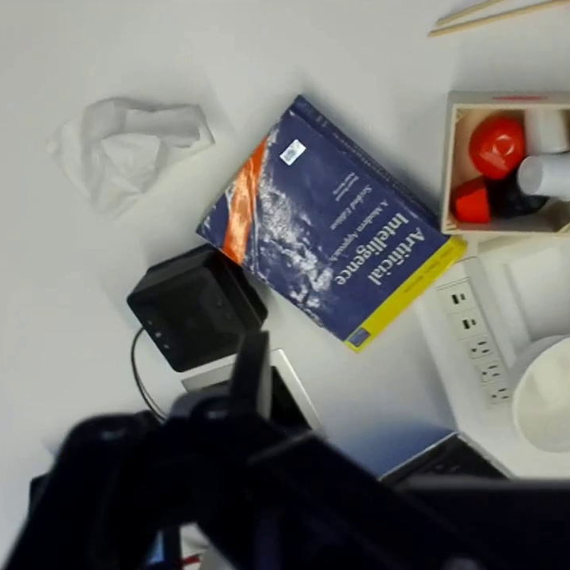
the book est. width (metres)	0.253
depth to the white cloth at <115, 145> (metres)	0.660
